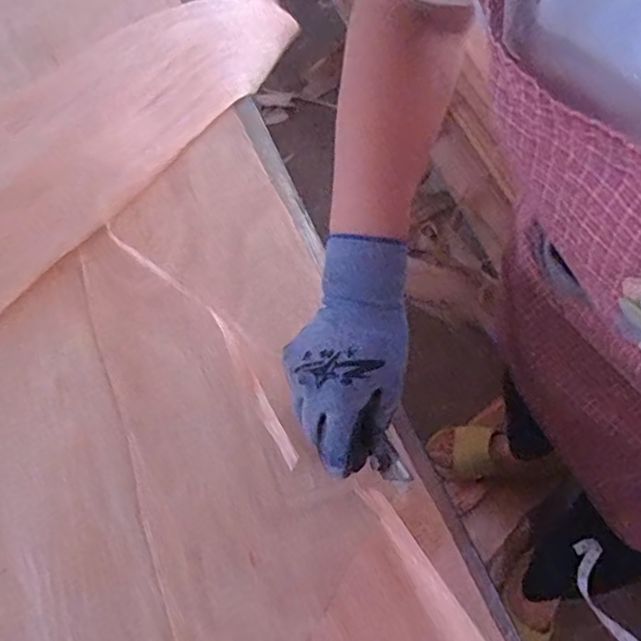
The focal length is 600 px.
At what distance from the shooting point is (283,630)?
416mm

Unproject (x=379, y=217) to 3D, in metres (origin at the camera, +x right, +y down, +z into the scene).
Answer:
(0.044, -0.077, 0.447)

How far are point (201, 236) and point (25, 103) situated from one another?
29.5 cm

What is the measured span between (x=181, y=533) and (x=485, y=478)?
832 millimetres

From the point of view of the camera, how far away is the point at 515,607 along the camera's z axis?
1.014 meters

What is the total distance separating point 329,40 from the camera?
178.6cm

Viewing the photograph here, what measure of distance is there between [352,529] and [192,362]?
191 millimetres

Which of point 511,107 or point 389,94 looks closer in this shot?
point 511,107

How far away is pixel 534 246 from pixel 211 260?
31.2 centimetres

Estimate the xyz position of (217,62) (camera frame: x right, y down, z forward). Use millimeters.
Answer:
(-124, -312, 725)

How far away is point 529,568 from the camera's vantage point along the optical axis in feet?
3.448

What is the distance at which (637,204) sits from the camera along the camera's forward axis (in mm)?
219

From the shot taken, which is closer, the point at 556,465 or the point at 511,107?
the point at 511,107

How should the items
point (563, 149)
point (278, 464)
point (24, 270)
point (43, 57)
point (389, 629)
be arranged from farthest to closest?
point (43, 57) → point (24, 270) → point (278, 464) → point (389, 629) → point (563, 149)

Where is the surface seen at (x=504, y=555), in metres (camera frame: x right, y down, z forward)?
(0.332, 0.422, 1.080)

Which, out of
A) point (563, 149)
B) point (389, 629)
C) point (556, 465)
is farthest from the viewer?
point (556, 465)

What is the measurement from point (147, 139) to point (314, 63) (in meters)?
1.273

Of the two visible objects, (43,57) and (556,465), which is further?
(556,465)

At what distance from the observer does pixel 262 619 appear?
42.1 cm

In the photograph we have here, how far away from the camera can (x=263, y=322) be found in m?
0.532

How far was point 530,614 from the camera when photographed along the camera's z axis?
1011 mm

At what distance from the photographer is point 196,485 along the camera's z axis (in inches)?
18.23

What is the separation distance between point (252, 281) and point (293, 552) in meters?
0.241
